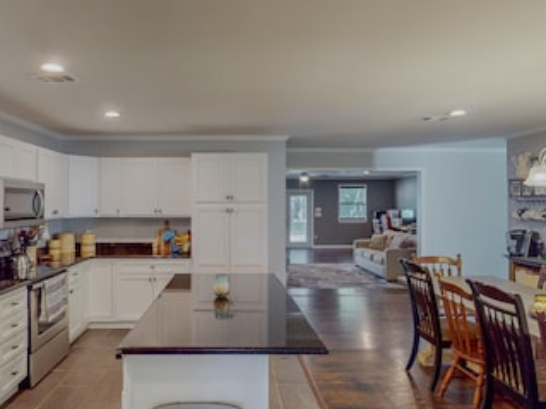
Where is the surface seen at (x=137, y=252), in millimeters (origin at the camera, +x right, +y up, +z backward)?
(-1736, -609, -5663)

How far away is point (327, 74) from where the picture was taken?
10.4ft

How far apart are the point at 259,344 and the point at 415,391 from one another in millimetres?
2397

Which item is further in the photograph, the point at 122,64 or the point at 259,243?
the point at 259,243

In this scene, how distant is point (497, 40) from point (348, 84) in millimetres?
1080

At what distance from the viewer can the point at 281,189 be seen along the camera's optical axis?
5.92 meters

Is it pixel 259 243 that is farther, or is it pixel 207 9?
pixel 259 243

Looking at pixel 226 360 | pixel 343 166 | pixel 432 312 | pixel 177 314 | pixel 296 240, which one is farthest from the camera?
pixel 296 240

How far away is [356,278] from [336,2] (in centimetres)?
784

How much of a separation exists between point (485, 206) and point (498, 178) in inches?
21.3

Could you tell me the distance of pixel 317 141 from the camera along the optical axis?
6.68 metres

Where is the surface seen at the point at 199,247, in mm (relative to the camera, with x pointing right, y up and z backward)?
(-892, -506, -5347)

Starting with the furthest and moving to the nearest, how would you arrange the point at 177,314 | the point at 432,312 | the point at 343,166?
the point at 343,166, the point at 432,312, the point at 177,314

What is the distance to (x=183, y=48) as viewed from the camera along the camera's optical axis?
256cm

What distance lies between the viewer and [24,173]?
13.5 feet

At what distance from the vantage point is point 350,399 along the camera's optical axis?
3.56m

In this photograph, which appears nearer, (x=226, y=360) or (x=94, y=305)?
(x=226, y=360)

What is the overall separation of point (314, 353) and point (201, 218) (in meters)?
3.67

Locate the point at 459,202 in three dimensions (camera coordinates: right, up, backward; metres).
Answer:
(3.21, 0.03, -8.37)

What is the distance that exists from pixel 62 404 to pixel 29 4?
279 centimetres

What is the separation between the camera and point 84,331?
501 centimetres

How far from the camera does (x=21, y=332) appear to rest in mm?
3378

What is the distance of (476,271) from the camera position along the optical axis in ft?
27.8
